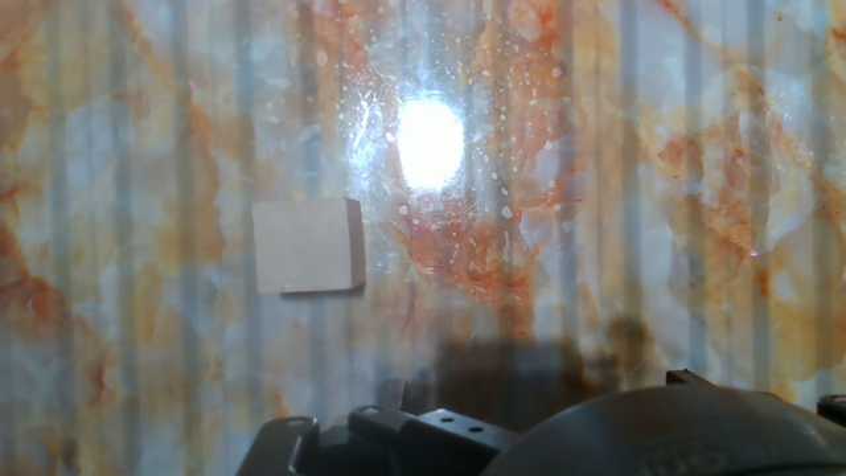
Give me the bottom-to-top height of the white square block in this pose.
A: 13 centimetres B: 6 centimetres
B
